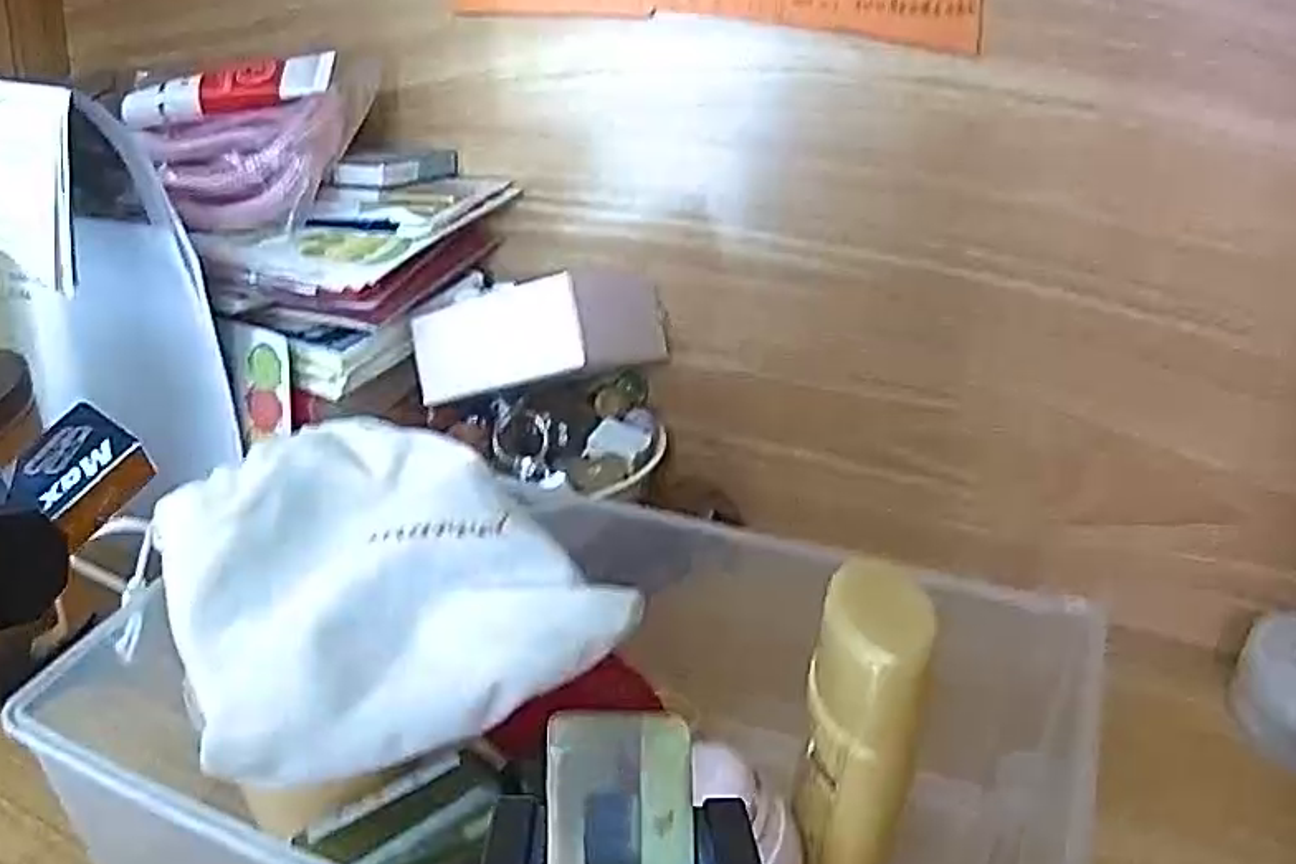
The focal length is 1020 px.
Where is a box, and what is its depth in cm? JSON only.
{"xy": [508, 337], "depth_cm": 35.4}
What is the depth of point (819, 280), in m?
0.366
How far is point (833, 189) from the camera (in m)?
0.346
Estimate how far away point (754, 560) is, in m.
0.296
